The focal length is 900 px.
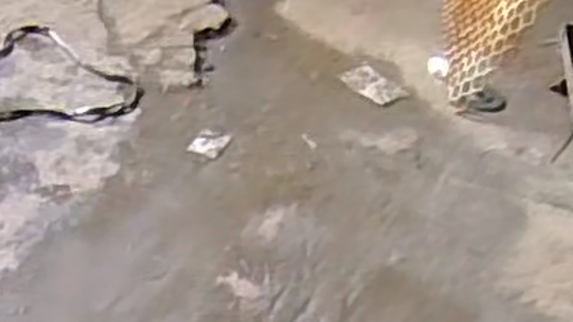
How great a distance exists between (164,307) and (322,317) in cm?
20.9

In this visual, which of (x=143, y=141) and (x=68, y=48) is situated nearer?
(x=143, y=141)

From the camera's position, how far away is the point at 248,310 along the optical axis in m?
1.200

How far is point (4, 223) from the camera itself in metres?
1.291

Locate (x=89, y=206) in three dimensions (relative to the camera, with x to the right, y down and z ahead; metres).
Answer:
(-0.289, 0.067, 1.326)

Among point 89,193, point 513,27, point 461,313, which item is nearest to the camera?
point 461,313

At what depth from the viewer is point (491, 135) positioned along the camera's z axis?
163.3cm

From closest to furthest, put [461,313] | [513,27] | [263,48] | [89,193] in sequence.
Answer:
[461,313] → [89,193] → [513,27] → [263,48]

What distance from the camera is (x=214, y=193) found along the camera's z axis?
1.378 m

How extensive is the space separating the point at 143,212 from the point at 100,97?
32.7 cm

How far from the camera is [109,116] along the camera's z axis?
151.8cm

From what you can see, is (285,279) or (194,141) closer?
(285,279)

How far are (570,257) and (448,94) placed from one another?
1.513ft

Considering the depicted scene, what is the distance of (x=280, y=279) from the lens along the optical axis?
125.4 cm

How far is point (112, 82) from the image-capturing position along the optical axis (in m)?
1.615

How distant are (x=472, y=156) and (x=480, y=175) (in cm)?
5.9

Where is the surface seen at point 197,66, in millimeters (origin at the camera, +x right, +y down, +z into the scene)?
(-171, -182, 1723)

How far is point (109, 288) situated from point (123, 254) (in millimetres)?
68

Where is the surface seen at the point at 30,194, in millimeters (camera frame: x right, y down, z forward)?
(-380, 49, 1346)

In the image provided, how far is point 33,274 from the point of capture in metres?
1.207

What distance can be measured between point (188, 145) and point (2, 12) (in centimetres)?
56.2

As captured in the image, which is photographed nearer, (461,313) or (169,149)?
(461,313)

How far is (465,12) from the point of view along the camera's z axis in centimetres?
184.7
